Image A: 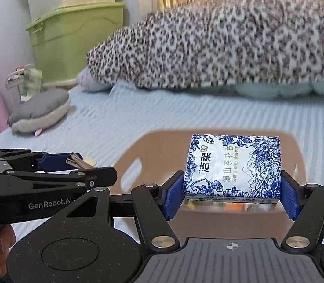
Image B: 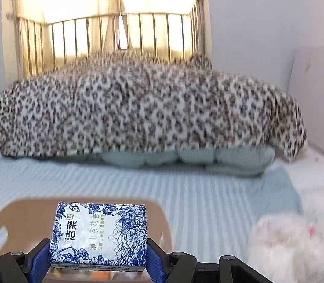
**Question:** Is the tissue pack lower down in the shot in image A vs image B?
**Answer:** no

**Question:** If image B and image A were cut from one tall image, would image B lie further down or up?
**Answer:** up

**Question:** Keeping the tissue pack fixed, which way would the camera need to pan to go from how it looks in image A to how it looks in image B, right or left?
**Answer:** right

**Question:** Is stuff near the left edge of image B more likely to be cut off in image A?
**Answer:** no

